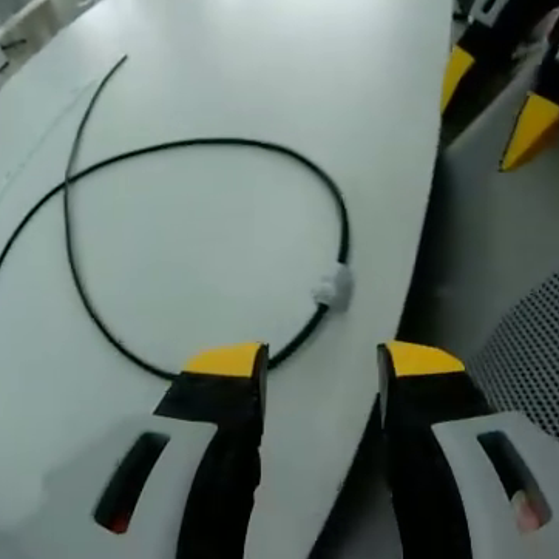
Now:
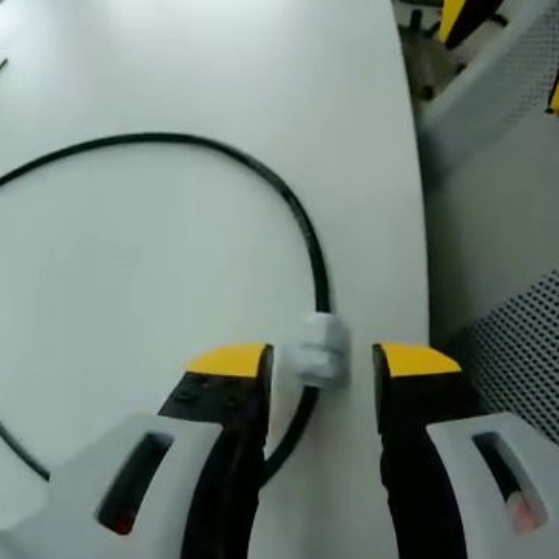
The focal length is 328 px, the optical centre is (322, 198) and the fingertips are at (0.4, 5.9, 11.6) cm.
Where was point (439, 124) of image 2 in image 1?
[458, 153]
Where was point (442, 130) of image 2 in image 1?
[455, 159]
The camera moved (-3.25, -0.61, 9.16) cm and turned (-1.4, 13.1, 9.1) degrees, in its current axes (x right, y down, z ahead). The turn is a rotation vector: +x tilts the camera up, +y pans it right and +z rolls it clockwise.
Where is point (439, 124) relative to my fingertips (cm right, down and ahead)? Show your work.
Match in image 1: (458, 153)
Lens distortion: small
Corrected for the turn = (458, 153) rotated by (1.4, -13.1, -9.1) degrees = (368, 134)
Disparity in x = 368 − 439 = -71 px
Pixels from centre = 368 − 322 = 46 px
Depth = (focal length × move right − pixels from centre × move ahead) / disparity = (328 × (-3.25) − 46 × 9.16) / (-71) = (-1066 − 421.36) / (-71) = -1487.36 / (-71) = 20.9 cm
Right of the camera ≈ 8.0 cm
Down from the camera ≈ -5.1 cm
Offset = (right, down, depth) − fingertips = (8.0, -5.1, 20.9) − (0.4, 5.9, 11.6) = (7.6, -11.0, 9.3) cm
Between the fingers? no
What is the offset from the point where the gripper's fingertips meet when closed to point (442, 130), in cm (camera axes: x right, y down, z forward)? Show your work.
Match in image 1: (455, 159)
Lens distortion: small
Corrected for the turn = (455, 159) rotated by (1.4, -13.1, -9.1) degrees = (367, 140)
Disparity in x = 367 − 442 = -75 px
Pixels from centre = 367 − 322 = 45 px
Depth = (focal length × move right − pixels from centre × move ahead) / disparity = (328 × (-3.25) − 45 × 9.16) / (-75) = (-1066 − 412.2) / (-75) = -1478.2 / (-75) = 19.7 cm
Right of the camera ≈ 7.7 cm
Down from the camera ≈ -4.4 cm
Offset = (right, down, depth) − fingertips = (7.7, -4.4, 19.7) − (0.4, 5.9, 11.6) = (7.3, -10.3, 8.1) cm
Between the fingers? no
